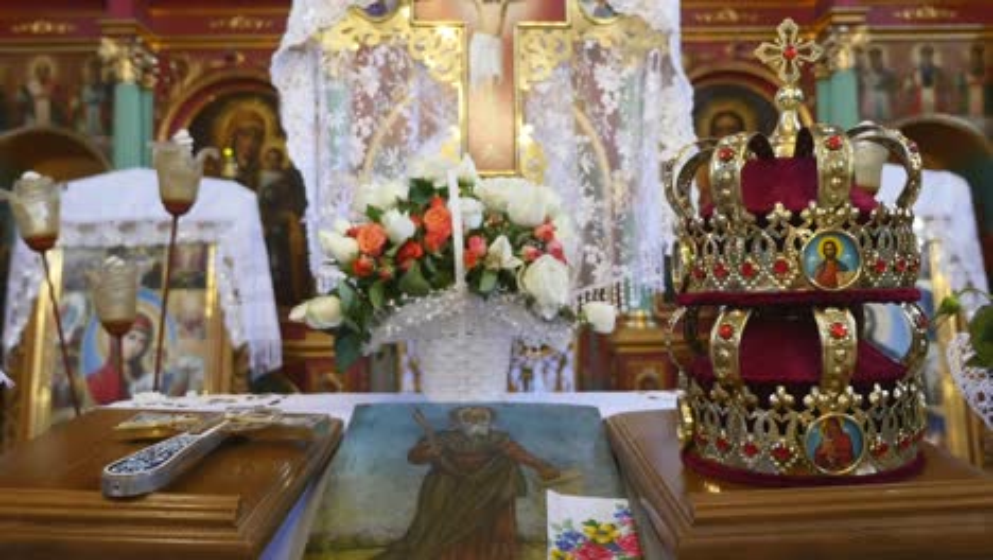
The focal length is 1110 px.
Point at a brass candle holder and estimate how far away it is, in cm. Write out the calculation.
Position in the image: (177, 204)
Opposite edges: (155, 389), (183, 130)
Size in pixels = √((183 − 155)² + (389 − 130)²) = 261 px
Actual size ≈ 32.5 cm
Depth = focal length × actual size / size in pixels = 1110 × 32.5 / 261 = 138.2 cm
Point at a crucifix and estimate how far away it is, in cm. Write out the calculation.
Position in the image: (194, 444)
Opposite edges: (105, 467), (327, 416)
Size in pixels = √((327 − 105)² + (467 − 416)²) = 228 px
Actual size ≈ 18.7 cm
Depth = focal length × actual size / size in pixels = 1110 × 18.7 / 228 = 91.0 cm
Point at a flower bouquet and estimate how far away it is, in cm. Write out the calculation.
Position in the image: (453, 274)
Opposite edges: (291, 312), (605, 304)
Size in pixels = √((605 − 291)² + (312 − 304)²) = 314 px
Actual size ≈ 35.9 cm
Depth = focal length × actual size / size in pixels = 1110 × 35.9 / 314 = 126.9 cm
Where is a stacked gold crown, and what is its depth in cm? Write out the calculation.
Position in the image: (798, 291)
Opposite edges: (781, 24), (807, 482)
Size in pixels = √((807 − 781)² + (482 − 24)²) = 459 px
Actual size ≈ 35.6 cm
Depth = focal length × actual size / size in pixels = 1110 × 35.6 / 459 = 86.1 cm
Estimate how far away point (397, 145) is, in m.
1.845
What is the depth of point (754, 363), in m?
0.866
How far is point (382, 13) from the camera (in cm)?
178.3
